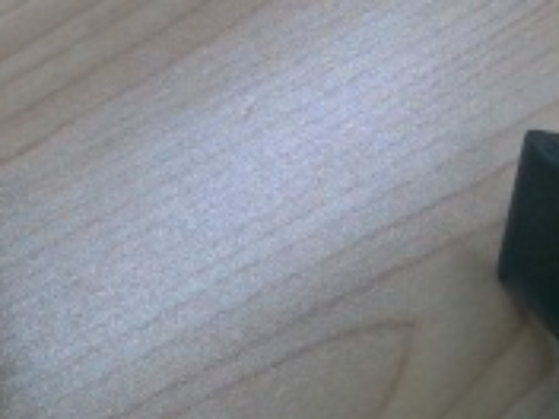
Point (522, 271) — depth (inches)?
4.0 inches

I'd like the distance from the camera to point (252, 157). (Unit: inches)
4.5 inches

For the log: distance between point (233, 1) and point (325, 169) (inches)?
1.4 inches

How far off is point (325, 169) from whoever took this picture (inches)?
4.5 inches

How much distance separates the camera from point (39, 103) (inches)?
4.4 inches

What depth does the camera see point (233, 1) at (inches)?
4.9 inches

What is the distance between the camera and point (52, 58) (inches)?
4.5 inches

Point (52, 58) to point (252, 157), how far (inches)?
1.5 inches

